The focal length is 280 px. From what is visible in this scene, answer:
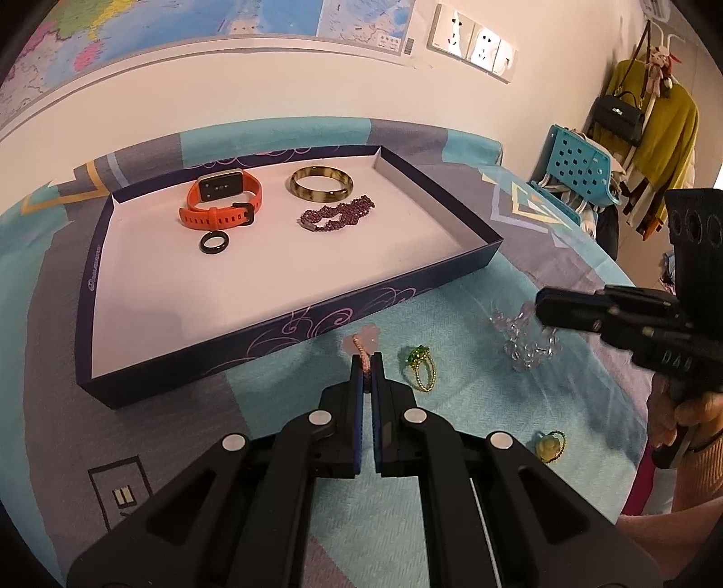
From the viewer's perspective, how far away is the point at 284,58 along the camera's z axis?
231 mm

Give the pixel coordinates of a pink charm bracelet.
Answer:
(364, 358)

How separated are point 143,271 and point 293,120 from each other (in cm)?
25.2

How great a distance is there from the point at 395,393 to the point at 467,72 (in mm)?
531

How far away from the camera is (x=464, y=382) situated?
5.91 inches

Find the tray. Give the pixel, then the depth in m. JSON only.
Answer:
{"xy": [289, 317], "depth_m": 0.121}

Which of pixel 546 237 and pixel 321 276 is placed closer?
pixel 321 276

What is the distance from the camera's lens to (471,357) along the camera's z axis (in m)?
0.163

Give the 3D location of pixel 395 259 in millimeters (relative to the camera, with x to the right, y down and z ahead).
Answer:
(24, -24, 209)

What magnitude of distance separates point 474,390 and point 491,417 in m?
0.020

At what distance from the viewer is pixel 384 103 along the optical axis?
34.6 centimetres

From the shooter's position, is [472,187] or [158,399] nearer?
[158,399]

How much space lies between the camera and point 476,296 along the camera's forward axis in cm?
20.1

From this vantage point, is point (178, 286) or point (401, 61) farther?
point (401, 61)

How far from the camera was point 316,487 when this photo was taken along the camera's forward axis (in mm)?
99

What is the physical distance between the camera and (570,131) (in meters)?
0.563

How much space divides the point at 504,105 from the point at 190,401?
27.81 inches

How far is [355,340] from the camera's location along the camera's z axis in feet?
0.441

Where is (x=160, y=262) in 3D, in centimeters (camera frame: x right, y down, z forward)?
(-14.4, -2.0, 15.8)
